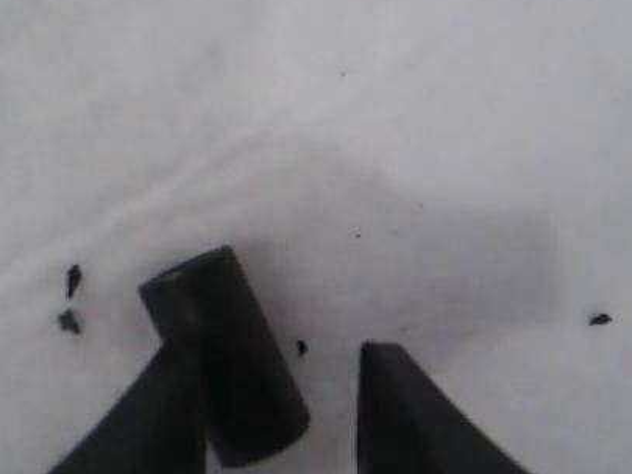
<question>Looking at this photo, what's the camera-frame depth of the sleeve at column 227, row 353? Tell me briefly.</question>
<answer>Maybe 12.4 cm.</answer>
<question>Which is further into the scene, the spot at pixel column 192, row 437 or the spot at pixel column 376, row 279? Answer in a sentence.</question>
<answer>The spot at pixel column 376, row 279 sits farther back.</answer>
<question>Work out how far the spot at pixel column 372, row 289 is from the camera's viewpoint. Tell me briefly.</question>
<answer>Depth: 14.9 cm.</answer>
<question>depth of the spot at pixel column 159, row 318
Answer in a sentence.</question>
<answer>It's about 12.7 cm away.</answer>
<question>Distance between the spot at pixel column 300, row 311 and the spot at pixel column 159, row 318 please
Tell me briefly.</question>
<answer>approx 2.9 cm</answer>
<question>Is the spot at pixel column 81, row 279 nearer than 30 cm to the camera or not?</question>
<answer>Yes.</answer>
